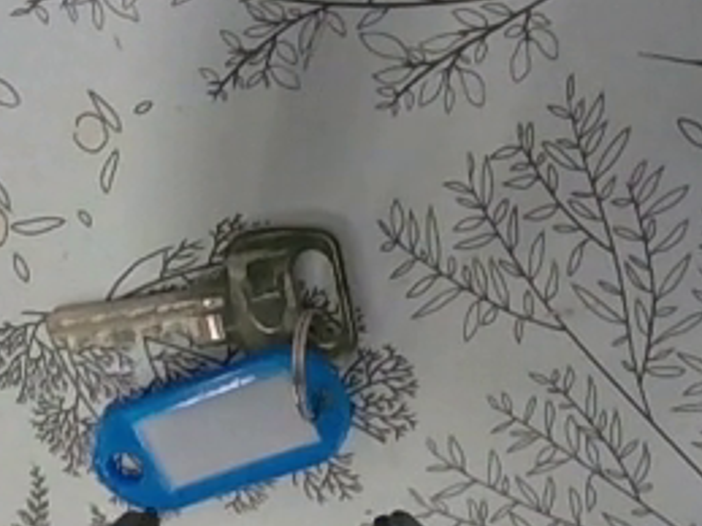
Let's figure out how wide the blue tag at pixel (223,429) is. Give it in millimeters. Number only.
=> 21
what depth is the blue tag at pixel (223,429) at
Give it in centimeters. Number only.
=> 18.3
